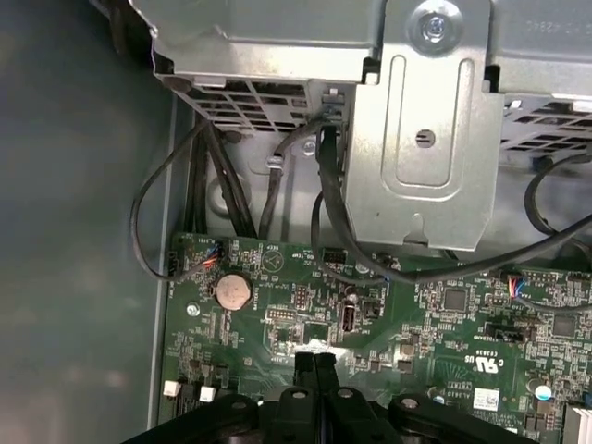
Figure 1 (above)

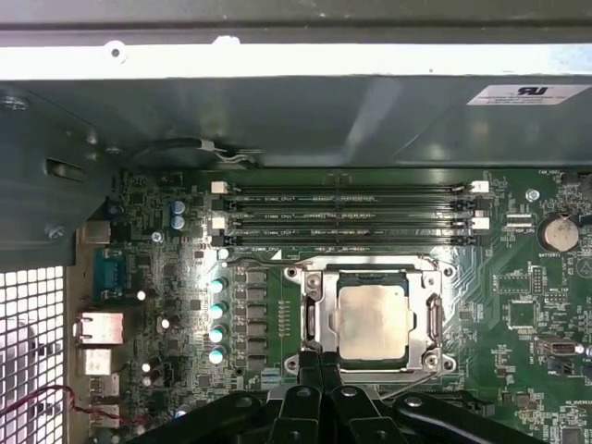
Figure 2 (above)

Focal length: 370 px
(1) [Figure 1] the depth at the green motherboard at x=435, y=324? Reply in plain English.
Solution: As far as I can tell, the green motherboard at x=435, y=324 is 0.201 metres from the camera.
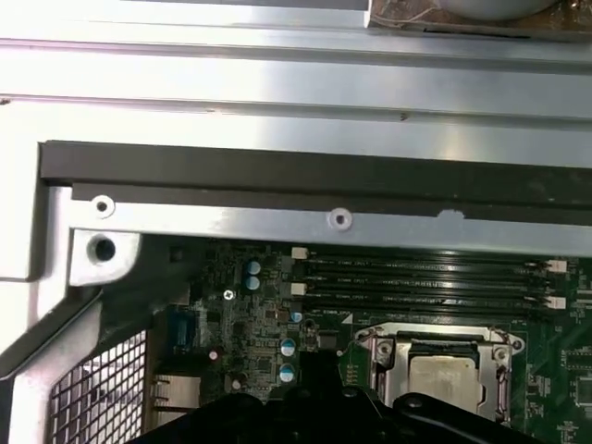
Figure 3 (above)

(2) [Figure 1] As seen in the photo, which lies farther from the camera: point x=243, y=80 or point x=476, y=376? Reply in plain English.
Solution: Between point x=243, y=80 and point x=476, y=376, the greater distance from the camera belongs to point x=476, y=376.
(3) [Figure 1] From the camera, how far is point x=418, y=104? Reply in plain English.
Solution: From the lens, point x=418, y=104 is about 0.121 metres away.
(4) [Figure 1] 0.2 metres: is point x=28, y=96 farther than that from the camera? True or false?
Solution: False.
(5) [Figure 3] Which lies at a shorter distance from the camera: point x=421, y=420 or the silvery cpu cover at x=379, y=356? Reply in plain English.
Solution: Of the silvery cpu cover at x=379, y=356 and point x=421, y=420, the one nearer the lens is point x=421, y=420.
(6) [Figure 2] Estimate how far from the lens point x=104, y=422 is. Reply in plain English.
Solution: The z-distance from the camera to point x=104, y=422 is 0.206 metres.
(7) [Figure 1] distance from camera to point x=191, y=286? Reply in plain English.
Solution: The camera is separated from point x=191, y=286 by 0.214 metres.
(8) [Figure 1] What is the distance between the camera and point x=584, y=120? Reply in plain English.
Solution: From where the picture was taken, point x=584, y=120 is about 0.141 metres away.
